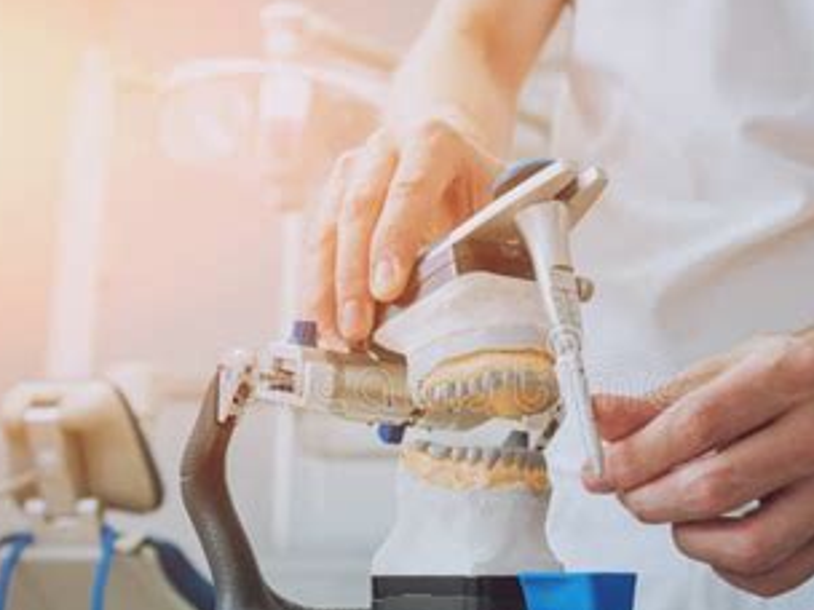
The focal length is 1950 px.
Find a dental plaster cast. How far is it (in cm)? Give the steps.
Location: (467, 515)
Endpoints: (392, 528), (547, 501)
Apparent span = √((547 - 392)² + (528 - 501)²) = 157 px
Physical span ≈ 6.5 cm
Distance = focal length × physical span / apparent span = 1950 × 6.5 / 157 = 80.7 cm
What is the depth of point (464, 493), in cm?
80.0
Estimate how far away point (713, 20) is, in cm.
108.3
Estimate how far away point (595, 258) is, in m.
1.097
